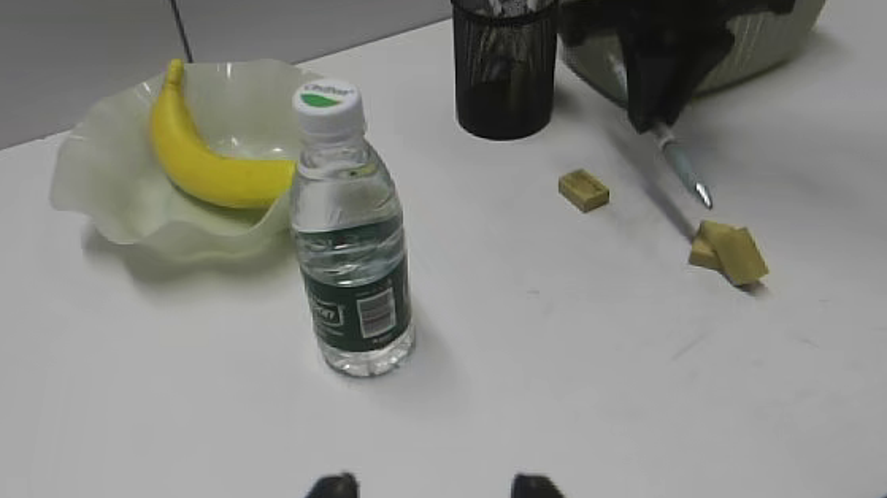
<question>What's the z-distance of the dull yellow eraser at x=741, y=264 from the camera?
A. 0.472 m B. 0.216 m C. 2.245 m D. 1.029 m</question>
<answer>A</answer>
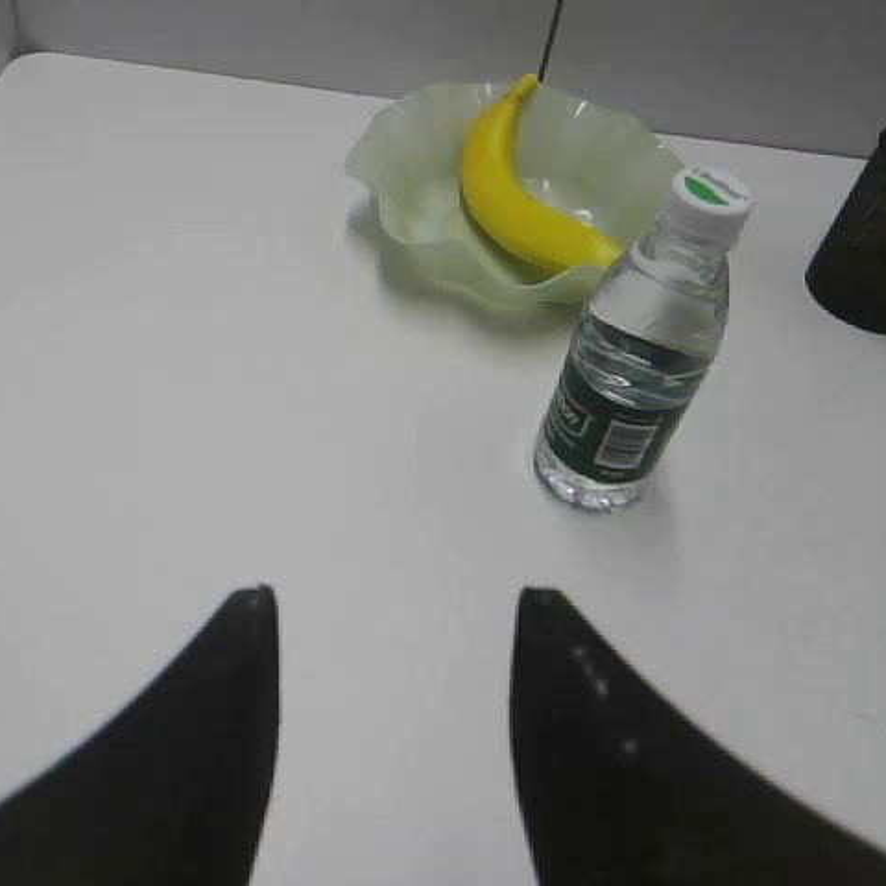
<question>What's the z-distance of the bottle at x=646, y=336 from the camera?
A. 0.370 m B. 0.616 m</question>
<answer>A</answer>
